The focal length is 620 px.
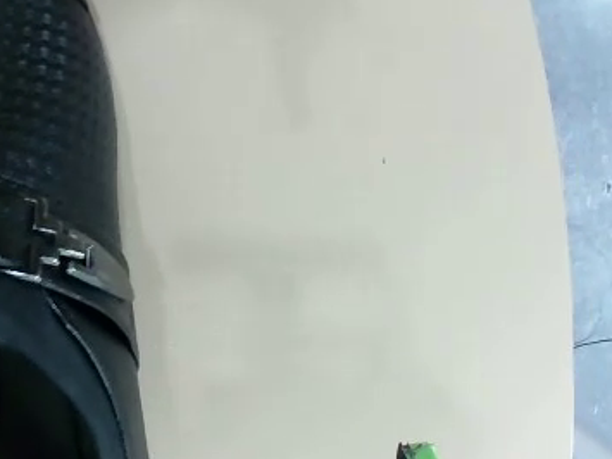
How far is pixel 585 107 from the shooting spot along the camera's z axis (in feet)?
4.123

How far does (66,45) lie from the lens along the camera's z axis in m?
0.167

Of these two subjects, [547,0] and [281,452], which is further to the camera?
[547,0]

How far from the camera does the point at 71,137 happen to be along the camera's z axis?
0.535 ft

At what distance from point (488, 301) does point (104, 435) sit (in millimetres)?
171

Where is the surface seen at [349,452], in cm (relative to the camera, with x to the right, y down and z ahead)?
(2.0, 9.4, 25.5)

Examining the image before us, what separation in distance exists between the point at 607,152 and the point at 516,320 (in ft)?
3.927

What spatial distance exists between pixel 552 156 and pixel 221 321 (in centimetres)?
15.3

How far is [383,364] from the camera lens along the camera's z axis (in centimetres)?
25.1

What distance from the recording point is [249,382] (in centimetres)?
23.9

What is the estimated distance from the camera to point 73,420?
142 mm

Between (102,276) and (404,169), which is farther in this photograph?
(404,169)

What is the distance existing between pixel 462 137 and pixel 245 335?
0.114 m

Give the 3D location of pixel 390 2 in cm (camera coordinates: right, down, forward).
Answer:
(3.3, -8.5, 22.6)

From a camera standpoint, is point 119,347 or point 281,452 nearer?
point 119,347

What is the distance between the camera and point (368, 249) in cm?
24.1

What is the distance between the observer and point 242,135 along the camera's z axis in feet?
0.730

